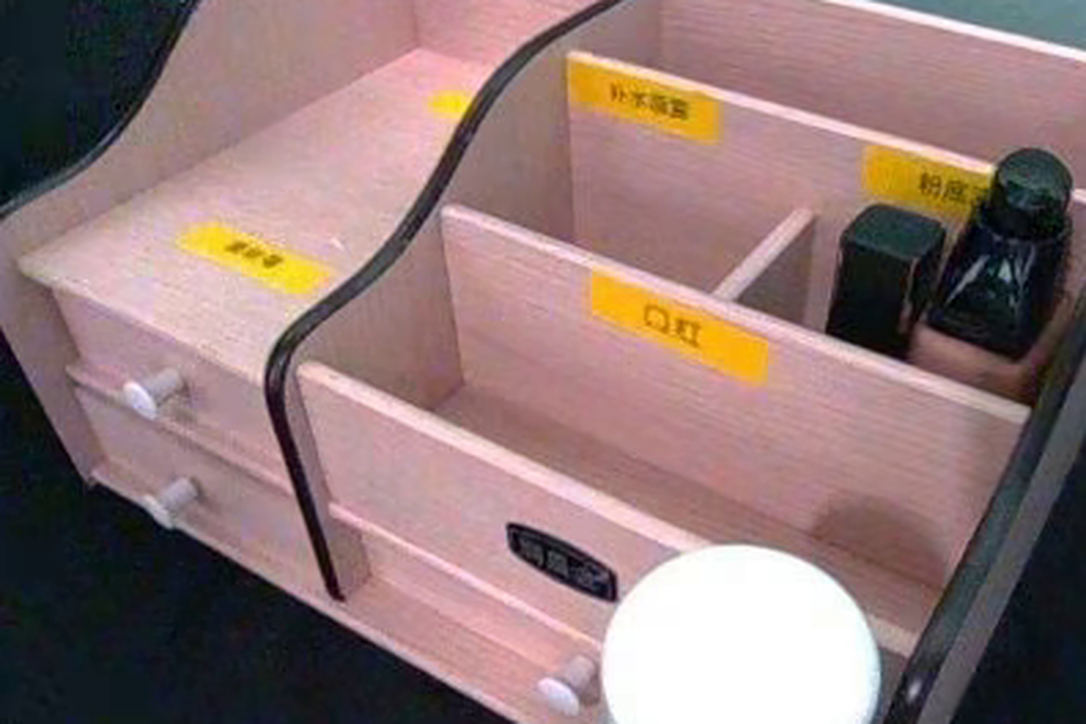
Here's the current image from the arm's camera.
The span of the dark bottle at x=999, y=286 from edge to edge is 2.2 cm.
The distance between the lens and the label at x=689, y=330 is 25.9 cm.
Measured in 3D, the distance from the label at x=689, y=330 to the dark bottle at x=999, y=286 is 7.2 cm.
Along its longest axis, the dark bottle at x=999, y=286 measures 4.3 cm.
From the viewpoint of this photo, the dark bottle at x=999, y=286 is 23.4 cm away.
